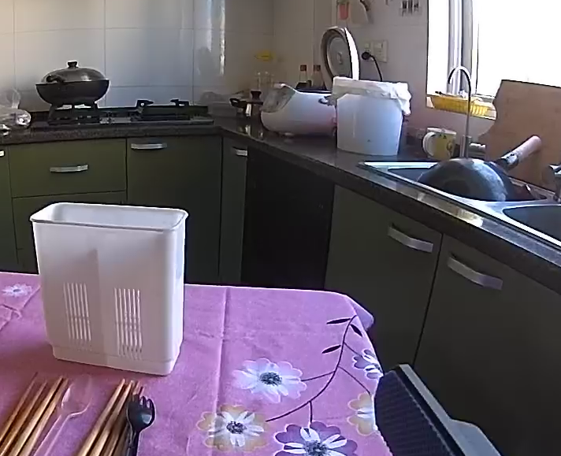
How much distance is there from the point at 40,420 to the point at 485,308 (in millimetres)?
687

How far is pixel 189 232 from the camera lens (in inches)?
81.09

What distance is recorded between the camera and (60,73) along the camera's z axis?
178.7 centimetres

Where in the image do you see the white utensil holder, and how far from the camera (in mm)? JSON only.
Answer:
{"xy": [109, 298], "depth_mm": 431}

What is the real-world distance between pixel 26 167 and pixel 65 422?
158.7 cm

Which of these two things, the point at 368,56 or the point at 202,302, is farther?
the point at 368,56

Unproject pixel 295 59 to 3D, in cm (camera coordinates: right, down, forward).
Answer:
(9.9, -81.8, 228.5)

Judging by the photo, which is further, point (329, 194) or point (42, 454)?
point (329, 194)

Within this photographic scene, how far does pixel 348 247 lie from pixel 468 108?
1.853 ft

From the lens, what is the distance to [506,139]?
1269mm

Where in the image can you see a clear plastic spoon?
(50,447)

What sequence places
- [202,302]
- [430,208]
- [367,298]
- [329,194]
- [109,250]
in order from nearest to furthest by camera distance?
[109,250]
[202,302]
[430,208]
[367,298]
[329,194]

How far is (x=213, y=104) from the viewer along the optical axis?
2.417 meters

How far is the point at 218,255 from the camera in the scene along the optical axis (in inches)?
84.64

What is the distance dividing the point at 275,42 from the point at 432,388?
2.056m

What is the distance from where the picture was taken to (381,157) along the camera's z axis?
139.7cm

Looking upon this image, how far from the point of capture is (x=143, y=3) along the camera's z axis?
85.78 inches

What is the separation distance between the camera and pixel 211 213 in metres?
2.071

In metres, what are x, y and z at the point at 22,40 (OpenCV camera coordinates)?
(-1.193, -0.927, 1.971)
